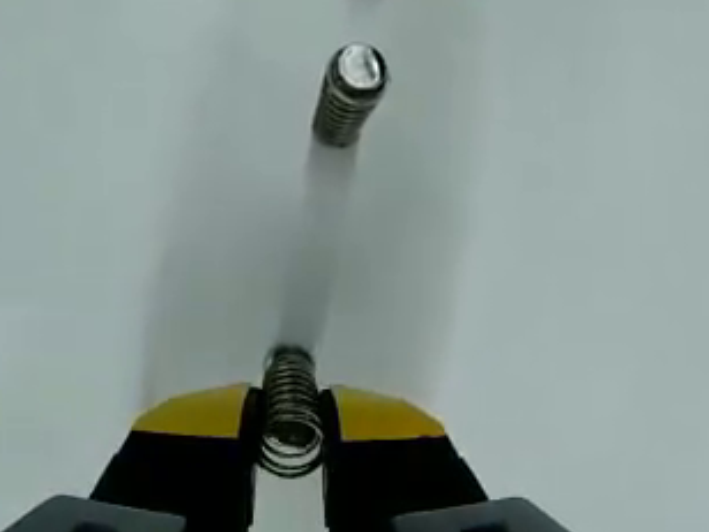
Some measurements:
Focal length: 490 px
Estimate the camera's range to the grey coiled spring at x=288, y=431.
10.9 centimeters
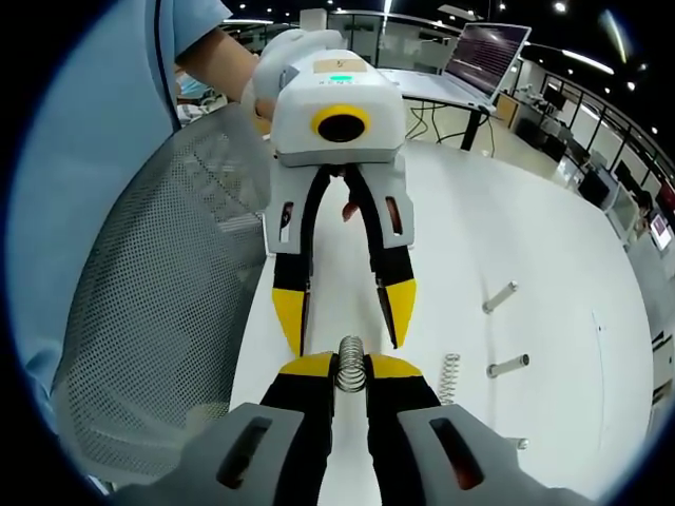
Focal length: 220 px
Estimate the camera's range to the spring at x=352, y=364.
10.6 centimeters
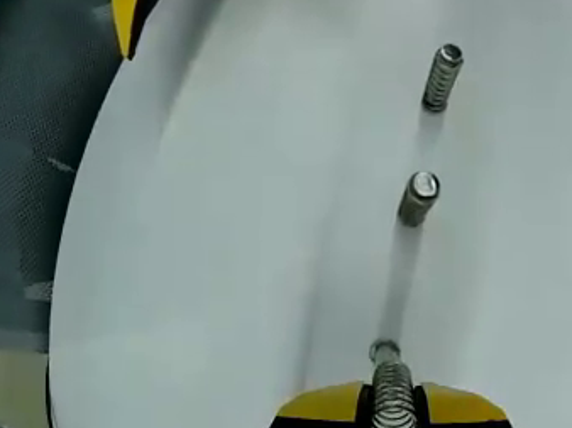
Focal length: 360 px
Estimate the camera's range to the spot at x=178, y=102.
25.7 centimeters
